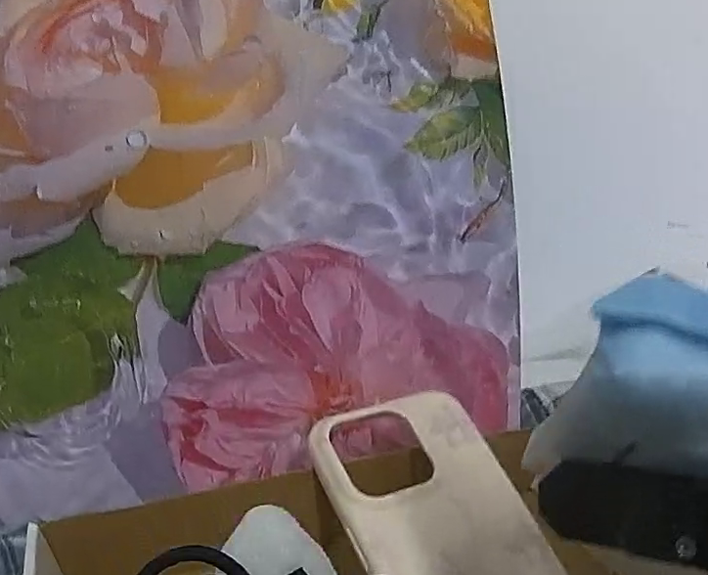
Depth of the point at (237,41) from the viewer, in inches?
10.9 inches
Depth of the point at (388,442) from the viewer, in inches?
9.3 inches
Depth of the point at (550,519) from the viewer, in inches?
4.9 inches
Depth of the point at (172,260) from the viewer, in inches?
10.6 inches
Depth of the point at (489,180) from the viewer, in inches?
12.3 inches
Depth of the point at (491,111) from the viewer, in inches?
12.3 inches
